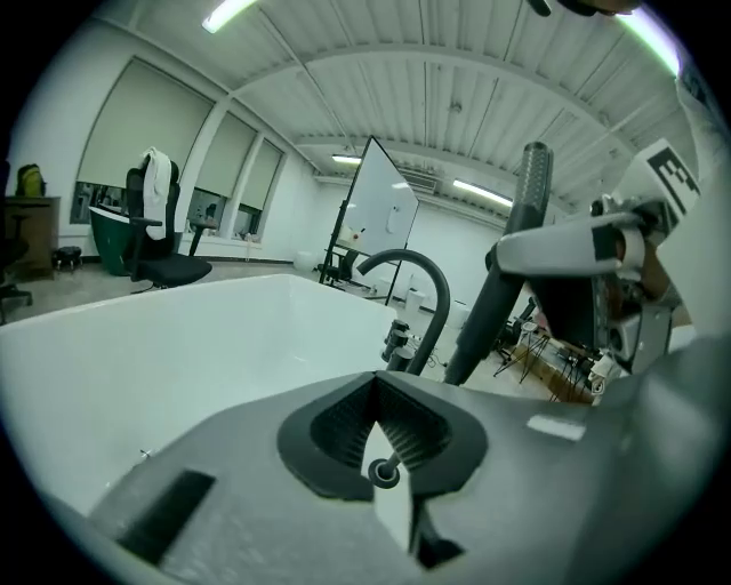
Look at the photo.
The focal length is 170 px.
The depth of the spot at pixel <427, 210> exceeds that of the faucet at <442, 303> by three hundred fifty-two centimetres.
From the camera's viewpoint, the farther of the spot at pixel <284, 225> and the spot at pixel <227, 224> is the spot at pixel <284, 225>.
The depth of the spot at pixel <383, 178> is one hundred thirty-three centimetres.
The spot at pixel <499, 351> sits two hundred thirty-six centimetres from the camera.
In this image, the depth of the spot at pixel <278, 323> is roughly ninety-two centimetres.
